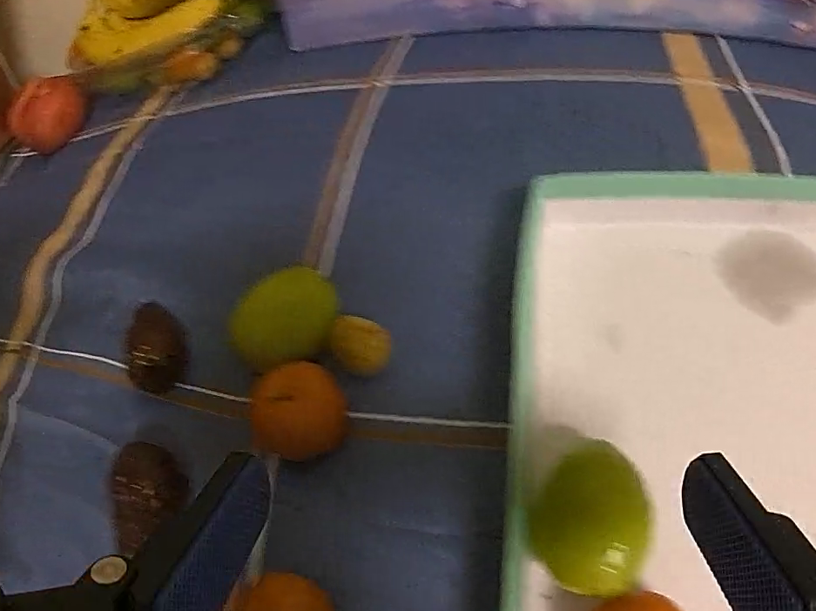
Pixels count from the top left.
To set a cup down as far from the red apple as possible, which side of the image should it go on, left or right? right
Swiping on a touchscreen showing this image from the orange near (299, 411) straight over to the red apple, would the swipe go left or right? left
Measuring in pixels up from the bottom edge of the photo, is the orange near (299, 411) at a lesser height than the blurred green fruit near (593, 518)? no
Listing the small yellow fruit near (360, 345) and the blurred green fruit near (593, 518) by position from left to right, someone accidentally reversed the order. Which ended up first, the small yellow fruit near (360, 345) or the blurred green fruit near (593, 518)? the blurred green fruit
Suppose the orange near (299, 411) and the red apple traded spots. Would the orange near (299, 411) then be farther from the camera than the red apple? yes
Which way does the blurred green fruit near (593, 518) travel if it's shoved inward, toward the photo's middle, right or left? left
